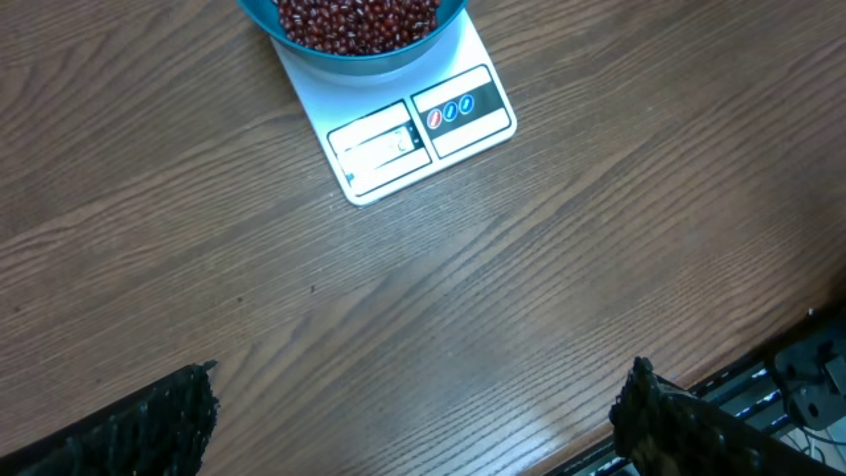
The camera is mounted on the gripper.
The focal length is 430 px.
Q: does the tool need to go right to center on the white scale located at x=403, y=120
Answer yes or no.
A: No
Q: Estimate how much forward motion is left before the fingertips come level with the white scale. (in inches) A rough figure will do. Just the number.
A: 11
